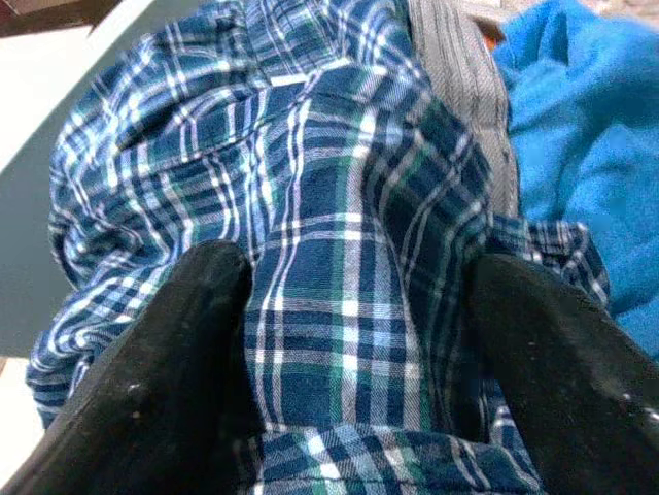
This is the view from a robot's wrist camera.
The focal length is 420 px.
Along the optical axis, what's the offset from point (x=443, y=135) to point (x=439, y=69)?
27 mm.

If I'm looking through this camera, how far away is point (x=108, y=310)?
114 mm.

How far from the camera would you say point (x=271, y=127) is?
110 mm.

How far is point (x=271, y=127) from point (x=443, y=135)?
45 mm.

depth of point (x=346, y=88)
102 mm.

Measure the straight-line distance from point (x=108, y=310) to point (x=128, y=402).
68 mm.

Camera distance of point (x=212, y=396)?
73 mm.

How distant is point (x=439, y=69) from point (x=346, y=88)?
50 mm.

